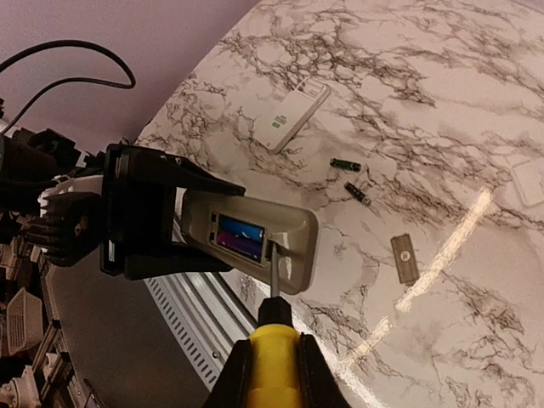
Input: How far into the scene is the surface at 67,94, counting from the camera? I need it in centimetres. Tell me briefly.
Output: Maybe 56.6 cm.
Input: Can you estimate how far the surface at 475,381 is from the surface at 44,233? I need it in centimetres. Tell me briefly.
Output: About 39.5 cm apart.
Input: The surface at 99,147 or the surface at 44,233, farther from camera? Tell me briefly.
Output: Farther: the surface at 99,147
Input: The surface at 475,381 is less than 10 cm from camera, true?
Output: No.
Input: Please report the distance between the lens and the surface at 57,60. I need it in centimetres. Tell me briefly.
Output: Roughly 50.2 cm.
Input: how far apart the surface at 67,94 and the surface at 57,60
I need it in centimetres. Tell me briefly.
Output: Close to 9.1 cm.
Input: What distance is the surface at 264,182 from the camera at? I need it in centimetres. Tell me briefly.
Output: Roughly 44.3 cm.
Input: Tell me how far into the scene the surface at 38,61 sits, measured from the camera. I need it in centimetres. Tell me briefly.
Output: The camera is 47.2 cm from the surface at 38,61.
